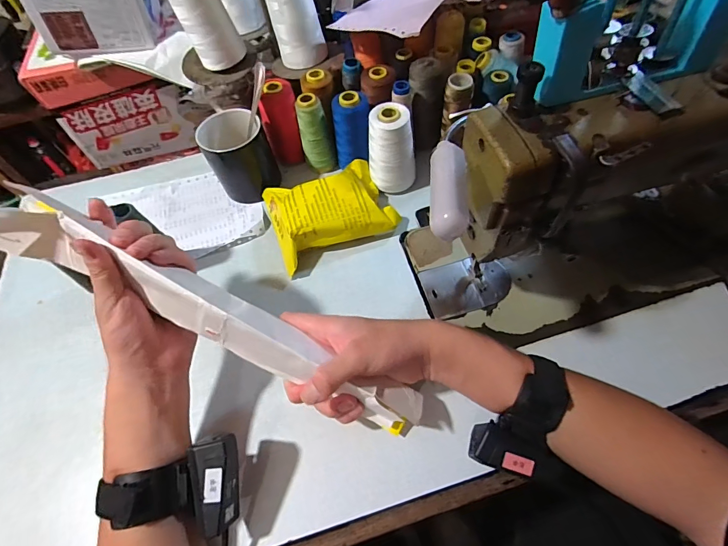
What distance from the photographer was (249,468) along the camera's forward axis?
0.367 meters

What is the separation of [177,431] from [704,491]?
1.320 ft

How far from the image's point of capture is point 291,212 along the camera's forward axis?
45.9 centimetres

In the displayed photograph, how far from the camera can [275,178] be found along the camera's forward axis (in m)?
0.537

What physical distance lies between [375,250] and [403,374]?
0.591 ft

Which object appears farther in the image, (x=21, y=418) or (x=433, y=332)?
(x=21, y=418)

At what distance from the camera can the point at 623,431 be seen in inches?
11.36

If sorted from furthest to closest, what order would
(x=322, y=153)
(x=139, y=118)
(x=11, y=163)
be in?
(x=11, y=163) > (x=139, y=118) > (x=322, y=153)

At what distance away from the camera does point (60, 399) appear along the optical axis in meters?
0.422

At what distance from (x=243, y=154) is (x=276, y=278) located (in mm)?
171

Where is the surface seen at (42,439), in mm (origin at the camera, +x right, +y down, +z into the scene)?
(-314, 162, 398)

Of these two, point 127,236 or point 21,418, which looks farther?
point 21,418

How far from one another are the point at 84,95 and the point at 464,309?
84.1 centimetres

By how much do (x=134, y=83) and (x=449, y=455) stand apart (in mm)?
866

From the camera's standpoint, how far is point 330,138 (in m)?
0.528

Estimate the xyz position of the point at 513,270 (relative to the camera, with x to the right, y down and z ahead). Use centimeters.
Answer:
(17.6, -0.4, 44.2)

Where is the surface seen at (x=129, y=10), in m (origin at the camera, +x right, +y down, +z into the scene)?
(-0.403, -0.453, 0.659)

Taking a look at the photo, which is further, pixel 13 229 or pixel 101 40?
pixel 101 40

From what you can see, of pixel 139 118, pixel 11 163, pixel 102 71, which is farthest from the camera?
pixel 11 163

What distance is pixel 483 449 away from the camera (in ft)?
1.054

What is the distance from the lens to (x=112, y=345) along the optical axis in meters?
0.308

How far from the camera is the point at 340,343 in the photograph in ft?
1.077

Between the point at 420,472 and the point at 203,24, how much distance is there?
59.0 cm
